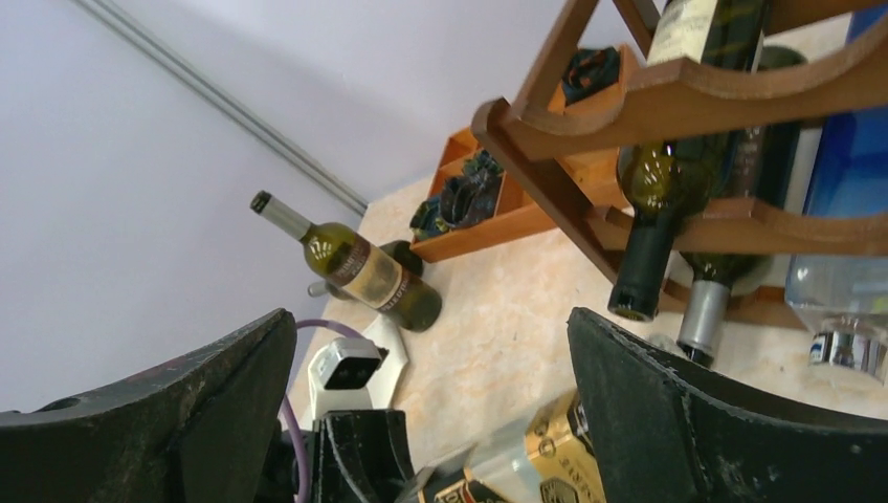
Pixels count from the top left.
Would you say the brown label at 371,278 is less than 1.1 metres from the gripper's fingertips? yes
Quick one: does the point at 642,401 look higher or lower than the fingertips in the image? In the image, the point at 642,401 appears lower than the fingertips.
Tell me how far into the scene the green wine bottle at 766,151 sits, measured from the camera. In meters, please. Close to 0.34 metres.
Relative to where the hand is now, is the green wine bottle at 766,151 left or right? My answer: right.
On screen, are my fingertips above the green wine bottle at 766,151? No.
